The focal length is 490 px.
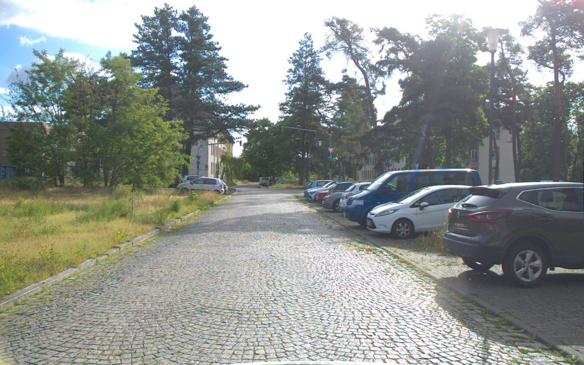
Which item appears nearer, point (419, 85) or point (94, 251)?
point (94, 251)

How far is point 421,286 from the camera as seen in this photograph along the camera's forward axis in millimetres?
7570

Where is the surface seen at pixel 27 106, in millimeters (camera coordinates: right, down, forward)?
(-19000, -4924, 34682)

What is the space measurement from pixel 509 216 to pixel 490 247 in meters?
0.54

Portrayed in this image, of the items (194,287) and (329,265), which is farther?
(329,265)

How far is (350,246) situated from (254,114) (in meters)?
51.4

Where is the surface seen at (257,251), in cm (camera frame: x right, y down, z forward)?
(-85, 145, 1047)

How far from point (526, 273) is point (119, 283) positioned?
627 centimetres

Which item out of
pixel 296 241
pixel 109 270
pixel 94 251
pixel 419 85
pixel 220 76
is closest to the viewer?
pixel 109 270

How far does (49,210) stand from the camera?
16.0 meters

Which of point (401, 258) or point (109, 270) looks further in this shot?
point (401, 258)

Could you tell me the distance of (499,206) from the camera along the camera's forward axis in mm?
7808

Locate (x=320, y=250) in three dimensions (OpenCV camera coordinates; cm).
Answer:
(52, 149, 1088)

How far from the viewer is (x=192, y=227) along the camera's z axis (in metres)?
16.3

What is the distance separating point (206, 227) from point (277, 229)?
102 inches

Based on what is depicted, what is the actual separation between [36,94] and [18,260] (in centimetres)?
3271

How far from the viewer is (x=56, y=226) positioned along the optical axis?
509 inches

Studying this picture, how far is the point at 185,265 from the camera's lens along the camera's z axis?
8.80m

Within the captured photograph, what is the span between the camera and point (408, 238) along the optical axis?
556 inches

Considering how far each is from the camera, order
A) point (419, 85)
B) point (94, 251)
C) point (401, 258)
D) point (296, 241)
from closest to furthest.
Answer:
point (94, 251) < point (401, 258) < point (296, 241) < point (419, 85)

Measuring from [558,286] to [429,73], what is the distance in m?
35.9

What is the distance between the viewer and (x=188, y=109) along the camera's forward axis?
185 feet

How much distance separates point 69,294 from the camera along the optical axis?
262 inches
